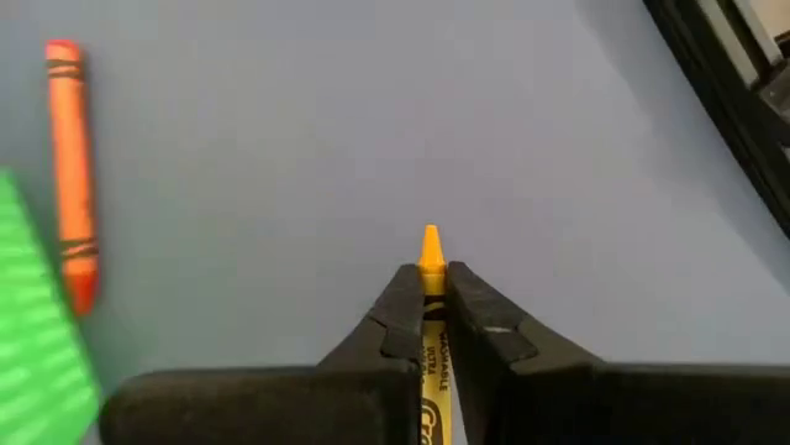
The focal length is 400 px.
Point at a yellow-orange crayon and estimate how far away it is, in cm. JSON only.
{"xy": [430, 252], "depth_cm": 10.3}
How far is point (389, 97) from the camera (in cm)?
15.3
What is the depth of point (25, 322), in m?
0.125
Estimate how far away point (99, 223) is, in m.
0.141
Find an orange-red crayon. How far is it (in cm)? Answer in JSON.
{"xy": [72, 161], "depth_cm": 13.7}
